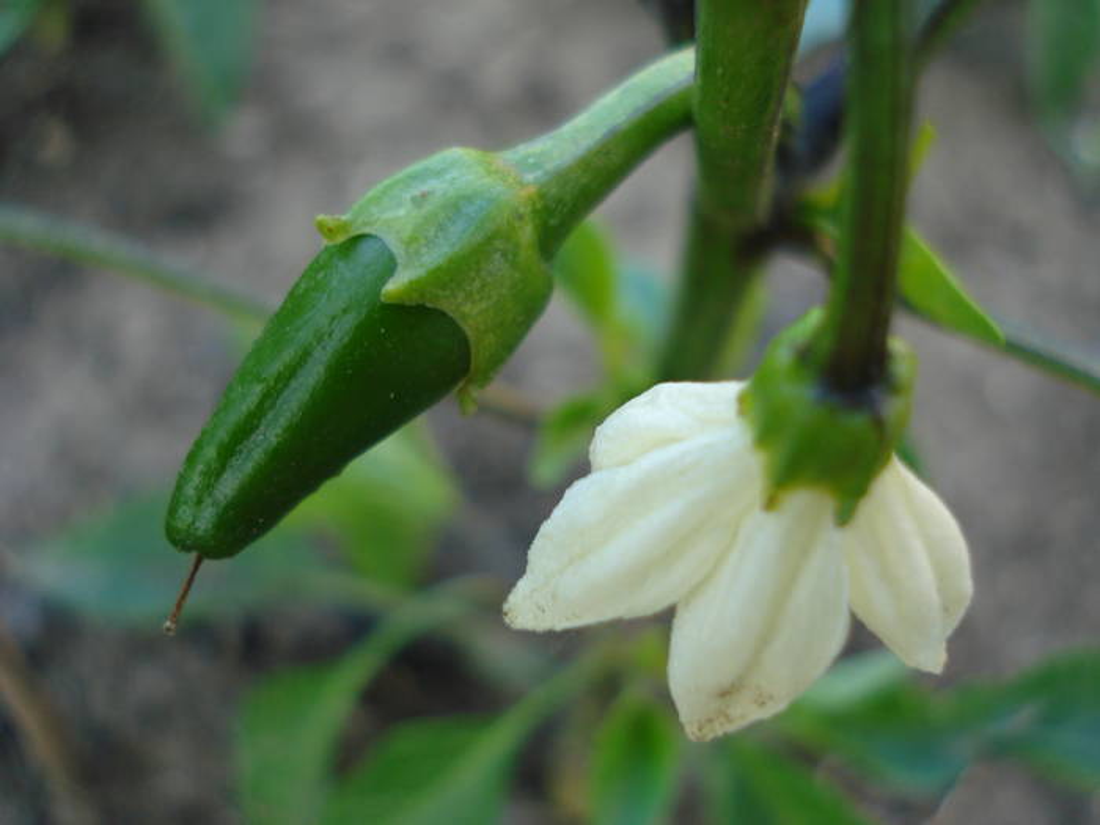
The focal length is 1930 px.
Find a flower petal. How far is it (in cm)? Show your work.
Location: (637, 535)
Opposite edges: (508, 623), (753, 456)
Apparent size = sqrt((753 - 508)**2 + (623 - 456)**2) = 297 px
Physical size ~ 1.6 cm
Depth = focal length * physical size / apparent size = 1930 * 1.6 / 297 = 10.4 cm
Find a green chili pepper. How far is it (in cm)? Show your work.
Location: (407, 310)
Opposite edges: (167, 531), (690, 51)
Apparent size = sqrt((690 - 167)**2 + (531 - 51)**2) = 710 px
Physical size ~ 3.7 cm
Depth = focal length * physical size / apparent size = 1930 * 3.7 / 710 = 10.1 cm
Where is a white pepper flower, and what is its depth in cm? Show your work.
Location: (737, 558)
Opposite edges: (549, 520), (964, 605)
Apparent size = sqrt((964 - 549)**2 + (605 - 520)**2) = 424 px
Physical size ~ 2.2 cm
Depth = focal length * physical size / apparent size = 1930 * 2.2 / 424 = 10.0 cm
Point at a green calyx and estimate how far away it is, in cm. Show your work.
Location: (459, 247)
Opposite edges: (403, 172), (522, 338)
Apparent size = sqrt((522 - 403)**2 + (338 - 172)**2) = 204 px
Physical size ~ 1.1 cm
Depth = focal length * physical size / apparent size = 1930 * 1.1 / 204 = 10.4 cm
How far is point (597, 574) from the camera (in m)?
0.101
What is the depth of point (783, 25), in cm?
9.7
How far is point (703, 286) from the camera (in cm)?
14.7
